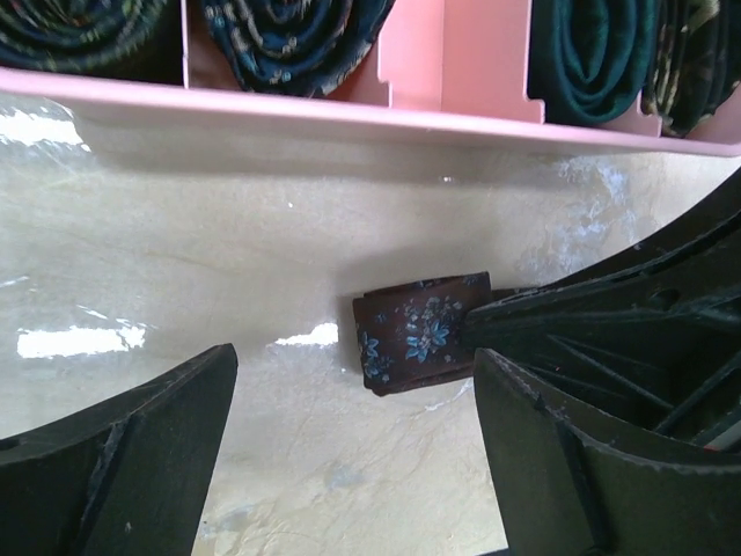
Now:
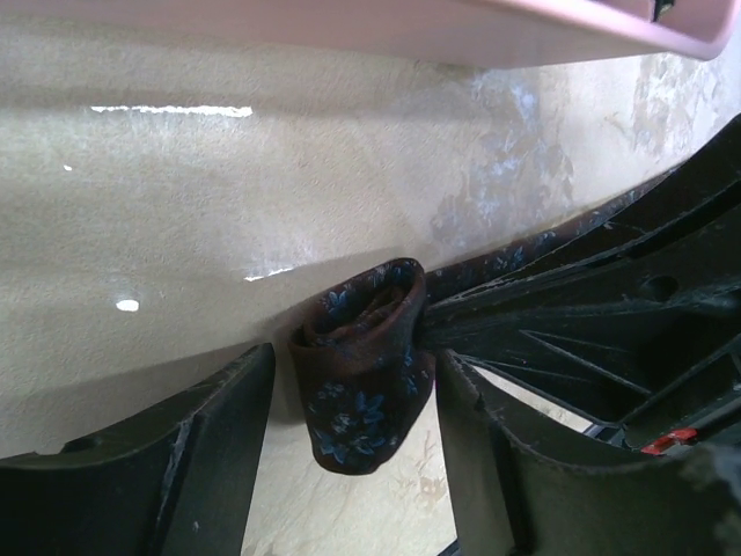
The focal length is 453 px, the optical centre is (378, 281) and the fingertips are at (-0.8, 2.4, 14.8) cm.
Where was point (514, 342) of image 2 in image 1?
[544, 346]
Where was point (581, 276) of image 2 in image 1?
[603, 288]
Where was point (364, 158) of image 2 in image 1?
[462, 213]
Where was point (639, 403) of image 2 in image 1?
[663, 418]
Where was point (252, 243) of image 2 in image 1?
[379, 258]
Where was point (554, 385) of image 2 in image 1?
[587, 395]
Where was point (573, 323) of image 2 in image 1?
[595, 332]
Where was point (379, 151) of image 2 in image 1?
[474, 209]
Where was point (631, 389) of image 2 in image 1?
[654, 402]
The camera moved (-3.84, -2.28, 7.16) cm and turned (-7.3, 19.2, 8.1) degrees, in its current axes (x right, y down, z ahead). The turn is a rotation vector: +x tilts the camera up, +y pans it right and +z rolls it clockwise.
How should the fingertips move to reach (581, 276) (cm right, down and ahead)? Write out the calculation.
Same point in image 1: (603, 288)
Lens distortion: small
Without the rotation = (603, 288) rotated by (7.3, -19.2, -8.1) degrees = (432, 213)
Parallax in x = 432 - 581 = -149 px
Pixels from centre = 432 - 378 = 54 px
Depth = (focal length * move right - pixels from centre * move ahead) / parallax = (453 * (-3.84) - 54 * 7.16) / (-149) = (-1739.52 - 386.64) / (-149) = -2126.16 / (-149) = 14.3 cm
Right of the camera = (x - centre x) * depth / focal length = (581 - 378) * 14.3 / 453 = 6.4 cm
Down from the camera = (y - centre y) * depth / focal length = (276 - 281) * 14.3 / 453 = -0.2 cm
From the fingertips = (right, down, depth) - fingertips = (6.4, -0.2, 14.3) - (-0.8, 2.4, 14.8) = (7.2, -2.6, -0.5) cm
Between the fingers? no
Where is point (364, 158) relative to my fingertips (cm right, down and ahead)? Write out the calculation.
Same point in image 1: (462, 213)
Lens distortion: small
Without the rotation = (462, 213) rotated by (7.3, -19.2, -8.1) degrees = (294, 152)
Parallax in x = 294 - 364 = -70 px
Pixels from centre = 294 - 378 = -84 px
Depth = (focal length * move right - pixels from centre * move ahead) / parallax = (453 * (-3.84) - (-84) * 7.16) / (-70) = (-1739.52 - (-601.44)) / (-70) = -1138.08 / (-70) = 16.3 cm
Right of the camera = (x - centre x) * depth / focal length = (364 - 378) * 16.3 / 453 = -0.5 cm
Down from the camera = (y - centre y) * depth / focal length = (158 - 281) * 16.3 / 453 = -4.4 cm
From the fingertips = (right, down, depth) - fingertips = (-0.5, -4.4, 16.3) - (-0.8, 2.4, 14.8) = (0.3, -6.8, 1.5) cm
Between the fingers? no
